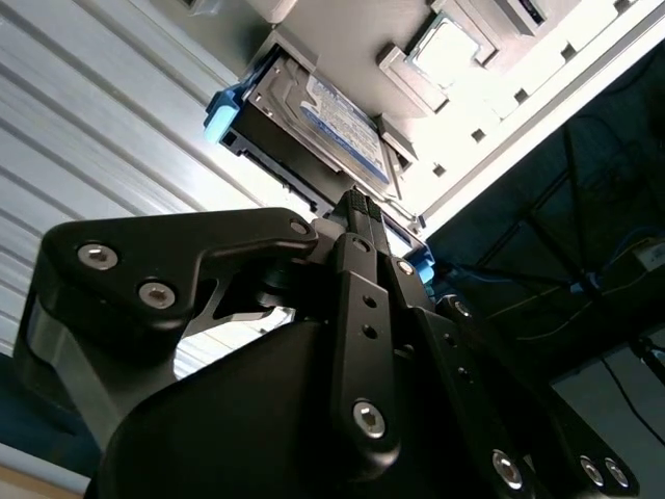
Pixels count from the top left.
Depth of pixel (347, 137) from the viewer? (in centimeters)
around 21.3 centimeters
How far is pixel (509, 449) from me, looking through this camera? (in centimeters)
around 7.1 centimeters
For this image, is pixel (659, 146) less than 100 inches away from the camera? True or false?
true
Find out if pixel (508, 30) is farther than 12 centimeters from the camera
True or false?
true
